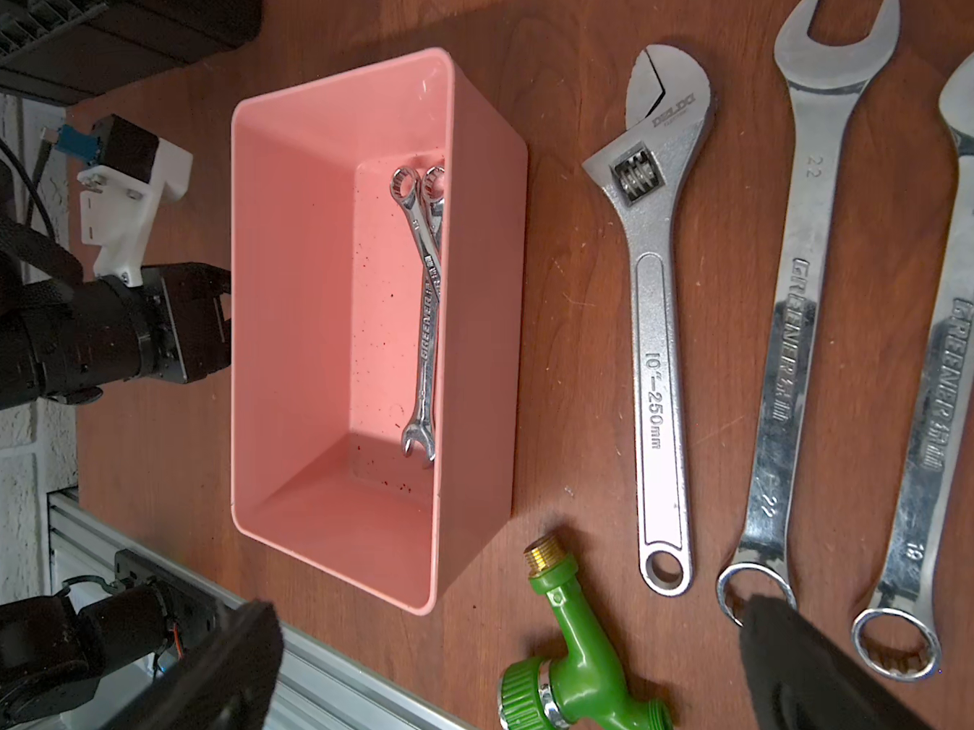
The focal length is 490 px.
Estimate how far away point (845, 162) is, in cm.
19.8
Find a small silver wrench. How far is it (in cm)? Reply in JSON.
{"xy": [419, 431], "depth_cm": 31.7}
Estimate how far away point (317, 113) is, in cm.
26.7
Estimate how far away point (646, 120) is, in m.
0.226
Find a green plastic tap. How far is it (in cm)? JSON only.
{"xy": [554, 694], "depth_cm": 25.0}
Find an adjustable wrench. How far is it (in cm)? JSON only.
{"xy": [641, 167], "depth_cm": 22.9}
